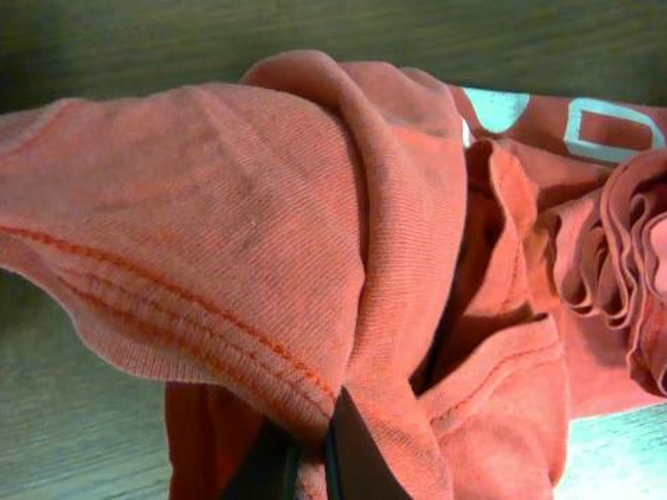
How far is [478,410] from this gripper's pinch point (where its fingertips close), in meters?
0.13

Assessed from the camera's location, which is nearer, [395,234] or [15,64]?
[395,234]

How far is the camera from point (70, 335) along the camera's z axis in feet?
0.66

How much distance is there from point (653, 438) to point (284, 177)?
261 millimetres

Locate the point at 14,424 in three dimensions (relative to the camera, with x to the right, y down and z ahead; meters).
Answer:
(-0.144, 0.078, 0.196)

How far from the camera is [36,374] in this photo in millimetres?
197

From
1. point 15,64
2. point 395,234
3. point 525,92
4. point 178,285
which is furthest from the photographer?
point 525,92

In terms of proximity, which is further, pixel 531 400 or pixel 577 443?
pixel 577 443

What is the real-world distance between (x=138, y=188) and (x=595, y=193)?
19.7 centimetres

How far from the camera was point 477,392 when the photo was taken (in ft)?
0.64

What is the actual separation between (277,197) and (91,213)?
37 mm

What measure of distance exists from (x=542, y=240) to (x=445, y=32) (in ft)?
0.38

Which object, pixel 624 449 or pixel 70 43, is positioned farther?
pixel 624 449

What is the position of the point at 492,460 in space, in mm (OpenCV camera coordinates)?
(68, 90, 195)

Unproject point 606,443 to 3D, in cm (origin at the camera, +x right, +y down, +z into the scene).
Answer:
(14.4, 10.2, 24.1)

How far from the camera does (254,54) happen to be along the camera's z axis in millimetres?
214

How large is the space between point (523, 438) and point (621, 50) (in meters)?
0.21

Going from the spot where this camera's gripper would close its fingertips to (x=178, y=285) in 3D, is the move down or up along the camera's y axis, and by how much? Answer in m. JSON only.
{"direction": "up", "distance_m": 0.027}

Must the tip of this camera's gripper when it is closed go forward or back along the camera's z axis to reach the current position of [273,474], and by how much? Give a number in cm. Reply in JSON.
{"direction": "back", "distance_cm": 3.5}

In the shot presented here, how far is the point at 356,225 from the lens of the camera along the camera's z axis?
0.10 m

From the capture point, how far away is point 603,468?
24.1 cm

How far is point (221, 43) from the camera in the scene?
0.694 feet

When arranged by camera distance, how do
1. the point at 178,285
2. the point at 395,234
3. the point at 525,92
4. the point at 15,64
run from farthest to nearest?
the point at 525,92, the point at 15,64, the point at 395,234, the point at 178,285

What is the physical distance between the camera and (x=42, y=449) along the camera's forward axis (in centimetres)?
19.7

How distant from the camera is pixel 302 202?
97mm

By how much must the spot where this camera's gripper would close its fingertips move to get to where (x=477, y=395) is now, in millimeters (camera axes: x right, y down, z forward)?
(66, 29, 101)

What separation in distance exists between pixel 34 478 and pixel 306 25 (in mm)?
246
